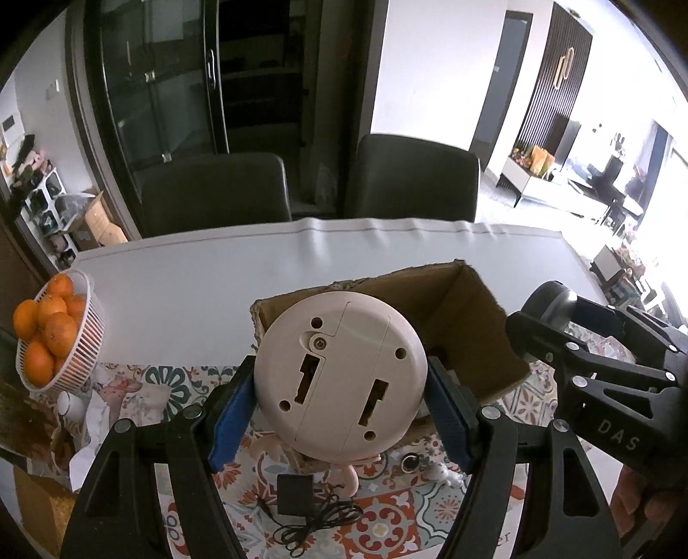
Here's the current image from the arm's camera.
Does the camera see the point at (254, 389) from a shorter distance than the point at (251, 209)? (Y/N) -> Y
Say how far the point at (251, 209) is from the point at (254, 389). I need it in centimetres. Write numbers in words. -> Fifty-one centimetres
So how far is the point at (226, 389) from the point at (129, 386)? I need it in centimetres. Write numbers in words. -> Thirty-one centimetres
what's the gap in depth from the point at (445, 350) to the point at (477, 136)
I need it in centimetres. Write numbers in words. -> Two hundred twenty-four centimetres
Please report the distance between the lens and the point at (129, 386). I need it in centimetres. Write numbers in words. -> Twenty-six centimetres
